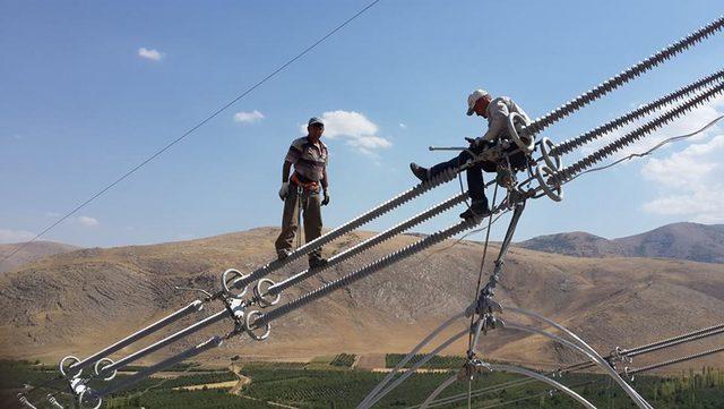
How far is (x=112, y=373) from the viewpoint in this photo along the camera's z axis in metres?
7.73

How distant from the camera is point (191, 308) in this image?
7.21m

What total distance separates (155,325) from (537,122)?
15.4 feet

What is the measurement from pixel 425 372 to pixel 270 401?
1789cm

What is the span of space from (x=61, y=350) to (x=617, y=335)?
62797mm

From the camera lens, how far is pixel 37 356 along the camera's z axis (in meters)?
70.9

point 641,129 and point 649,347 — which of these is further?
point 649,347

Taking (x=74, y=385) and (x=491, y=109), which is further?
(x=74, y=385)

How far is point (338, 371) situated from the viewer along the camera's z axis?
198 ft

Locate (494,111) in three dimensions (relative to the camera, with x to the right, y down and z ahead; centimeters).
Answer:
(109, -76, 537)

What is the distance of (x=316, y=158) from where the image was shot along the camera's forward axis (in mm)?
7836

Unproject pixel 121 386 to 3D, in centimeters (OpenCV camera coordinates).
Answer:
(-265, 201, 720)

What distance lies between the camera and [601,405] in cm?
4019

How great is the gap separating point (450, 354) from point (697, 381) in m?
29.7

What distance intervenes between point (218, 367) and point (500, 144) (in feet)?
211

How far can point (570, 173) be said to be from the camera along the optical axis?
5.24m

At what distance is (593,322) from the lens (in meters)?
79.6

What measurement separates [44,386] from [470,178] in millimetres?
5789

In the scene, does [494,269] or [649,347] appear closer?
[494,269]

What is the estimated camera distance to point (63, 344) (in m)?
75.4

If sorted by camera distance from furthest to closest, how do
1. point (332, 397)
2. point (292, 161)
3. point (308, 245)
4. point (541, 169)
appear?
point (332, 397), point (292, 161), point (308, 245), point (541, 169)

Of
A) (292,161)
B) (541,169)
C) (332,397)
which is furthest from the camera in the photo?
(332,397)

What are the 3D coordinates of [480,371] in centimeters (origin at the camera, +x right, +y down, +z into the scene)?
(99, 139, 545)
